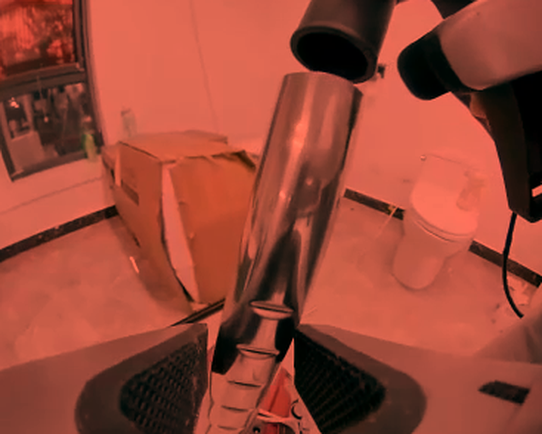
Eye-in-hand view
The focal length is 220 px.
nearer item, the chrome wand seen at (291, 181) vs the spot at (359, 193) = the chrome wand seen at (291, 181)
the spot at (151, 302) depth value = 36.1 inches
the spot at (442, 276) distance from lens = 44.1 inches
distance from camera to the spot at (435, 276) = 39.9 inches
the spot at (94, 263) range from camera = 41.6 inches
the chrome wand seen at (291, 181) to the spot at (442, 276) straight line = 58.5 inches
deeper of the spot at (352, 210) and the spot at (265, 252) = the spot at (352, 210)
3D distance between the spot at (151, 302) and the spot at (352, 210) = 59.4 inches
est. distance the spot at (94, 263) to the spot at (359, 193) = 79.4 inches
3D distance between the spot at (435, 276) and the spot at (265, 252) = 51.3 inches
